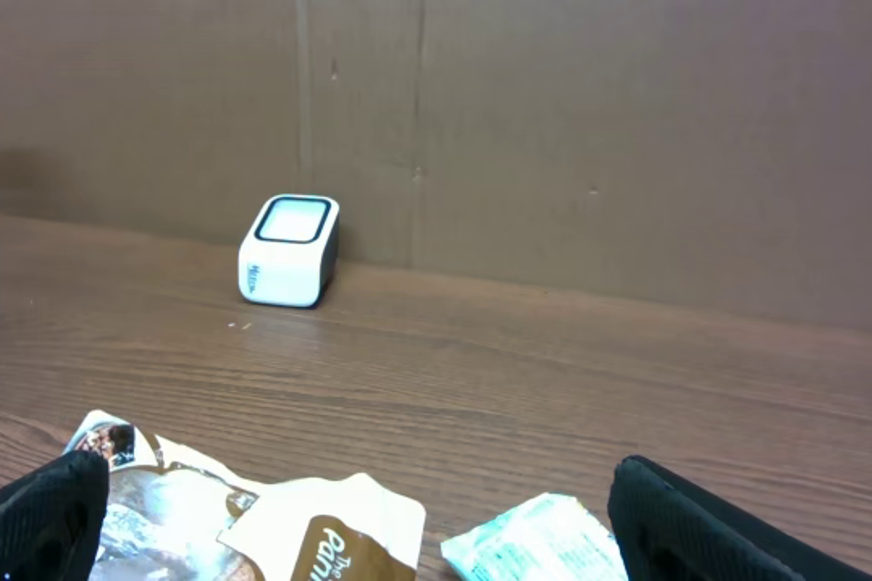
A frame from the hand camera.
Give me the fingertip distance to the teal packet. In centimetres, please. Just the number.
Answer:
21.4
